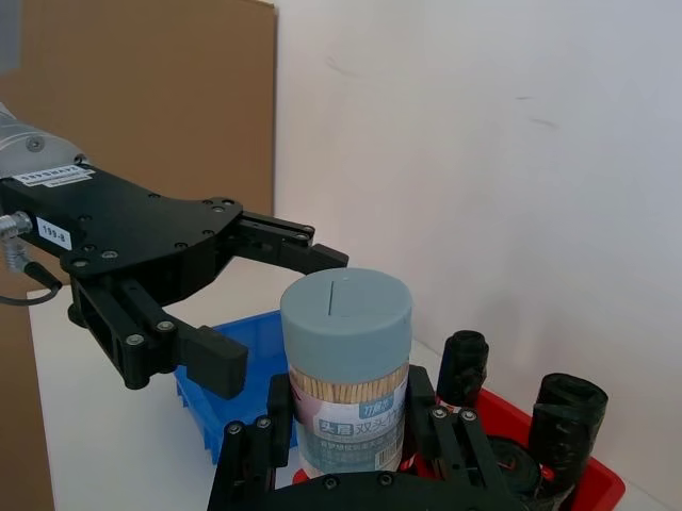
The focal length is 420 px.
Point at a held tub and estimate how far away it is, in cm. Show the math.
Pixel: (347, 351)
Opposite edges: (289, 376), (407, 366)
Apparent span = √((407 − 289)² + (376 − 366)²) = 118 px
Actual span ≈ 4.0 cm
Distance = focal length × actual span ÷ apparent span = 420 × 4.0 ÷ 118 = 14.2 cm
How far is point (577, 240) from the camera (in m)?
0.447
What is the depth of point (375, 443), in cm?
14.5
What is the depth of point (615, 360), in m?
0.436
